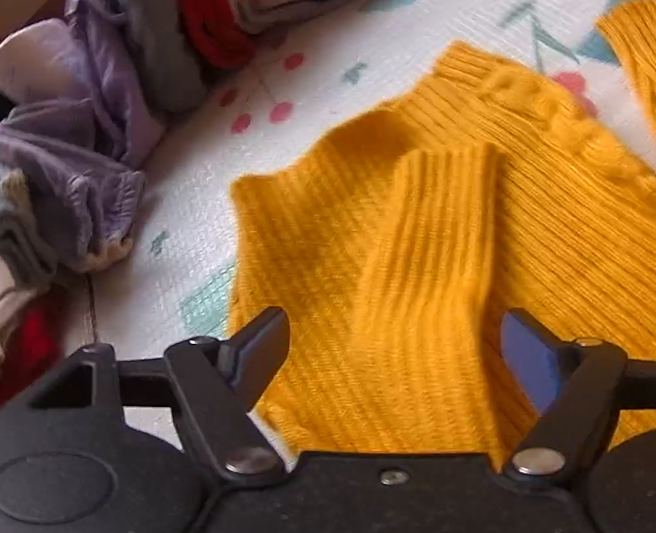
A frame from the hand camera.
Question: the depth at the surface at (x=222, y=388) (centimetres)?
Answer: Seen from the camera, the surface at (x=222, y=388) lies at a depth of 8.6 centimetres.

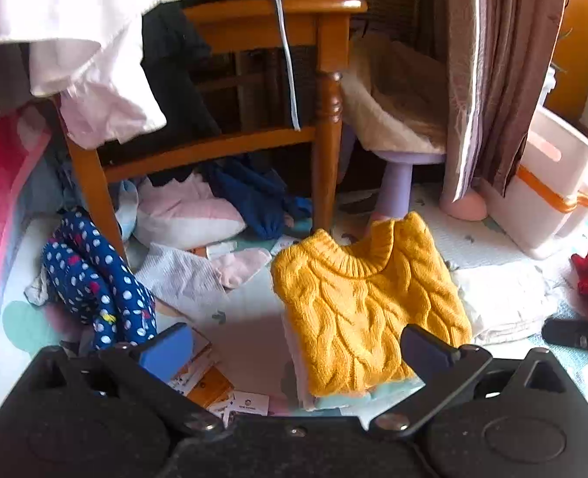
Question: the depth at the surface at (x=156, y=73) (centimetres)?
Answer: Seen from the camera, the surface at (x=156, y=73) lies at a depth of 26.5 centimetres.

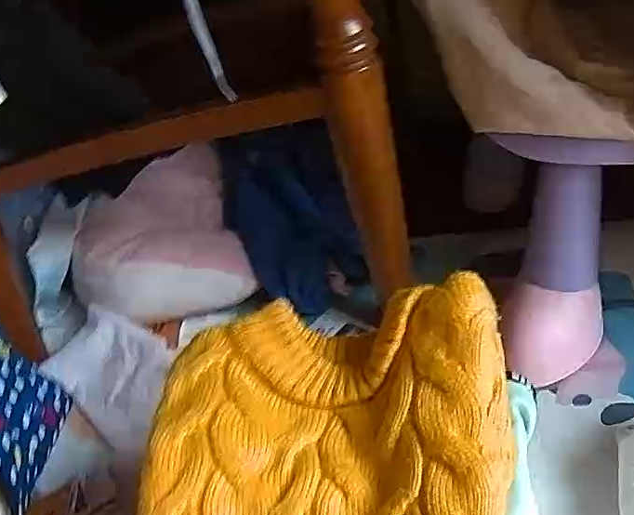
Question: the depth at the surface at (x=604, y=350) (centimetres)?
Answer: Seen from the camera, the surface at (x=604, y=350) lies at a depth of 58.1 centimetres.

